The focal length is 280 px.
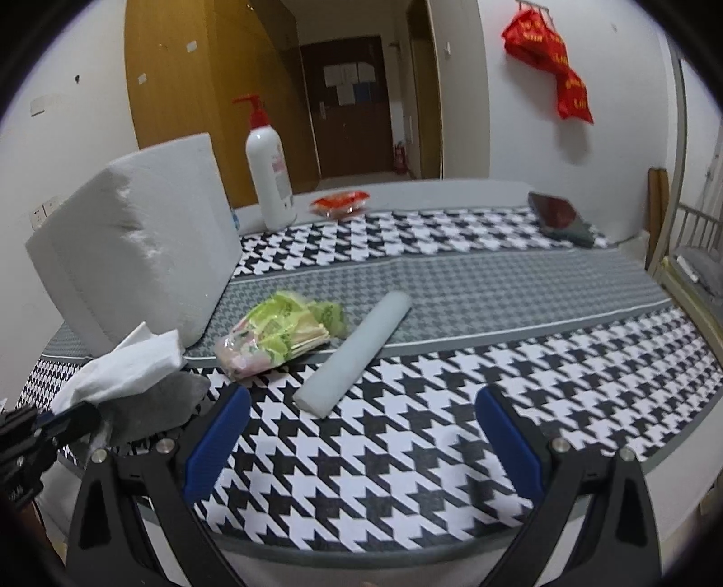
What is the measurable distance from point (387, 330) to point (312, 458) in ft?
0.317

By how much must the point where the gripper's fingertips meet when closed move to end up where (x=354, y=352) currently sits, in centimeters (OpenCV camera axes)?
(-0.5, -0.9, 4.0)

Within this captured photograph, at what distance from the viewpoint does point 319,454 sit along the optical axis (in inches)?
5.13

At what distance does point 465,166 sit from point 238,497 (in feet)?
5.686

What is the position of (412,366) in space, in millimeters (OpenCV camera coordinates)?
(31, 37, 168)

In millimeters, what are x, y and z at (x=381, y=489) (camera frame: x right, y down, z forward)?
(9, 87, 112)

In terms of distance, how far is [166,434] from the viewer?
139 mm

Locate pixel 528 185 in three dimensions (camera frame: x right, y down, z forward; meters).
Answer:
(0.337, -0.247, 0.447)

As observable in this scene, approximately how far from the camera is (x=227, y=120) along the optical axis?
3.541 ft

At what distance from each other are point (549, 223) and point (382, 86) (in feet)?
12.120

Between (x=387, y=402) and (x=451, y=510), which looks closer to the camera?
(x=451, y=510)

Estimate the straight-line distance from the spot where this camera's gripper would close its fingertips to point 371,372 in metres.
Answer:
0.040

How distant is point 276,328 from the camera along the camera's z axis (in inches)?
6.73

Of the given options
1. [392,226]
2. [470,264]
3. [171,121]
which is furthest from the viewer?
[171,121]

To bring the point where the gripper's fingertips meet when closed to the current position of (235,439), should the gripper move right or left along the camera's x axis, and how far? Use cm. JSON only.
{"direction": "left", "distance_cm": 5.0}

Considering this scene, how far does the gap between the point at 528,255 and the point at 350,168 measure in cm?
378.5

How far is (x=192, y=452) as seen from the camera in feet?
0.209

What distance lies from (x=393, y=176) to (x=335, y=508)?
3.652m

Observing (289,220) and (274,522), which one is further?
(289,220)

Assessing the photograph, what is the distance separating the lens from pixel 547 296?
0.199 meters

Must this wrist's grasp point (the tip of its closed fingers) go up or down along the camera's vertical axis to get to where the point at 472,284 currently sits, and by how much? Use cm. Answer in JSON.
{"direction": "up", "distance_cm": 5.6}

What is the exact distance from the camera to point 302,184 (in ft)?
8.552

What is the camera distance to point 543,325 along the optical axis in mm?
176

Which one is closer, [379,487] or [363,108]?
[379,487]

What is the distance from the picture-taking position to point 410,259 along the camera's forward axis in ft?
0.865

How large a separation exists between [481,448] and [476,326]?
91 mm

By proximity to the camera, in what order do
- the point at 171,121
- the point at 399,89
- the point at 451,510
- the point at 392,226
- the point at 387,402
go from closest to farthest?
the point at 451,510 → the point at 387,402 → the point at 392,226 → the point at 171,121 → the point at 399,89
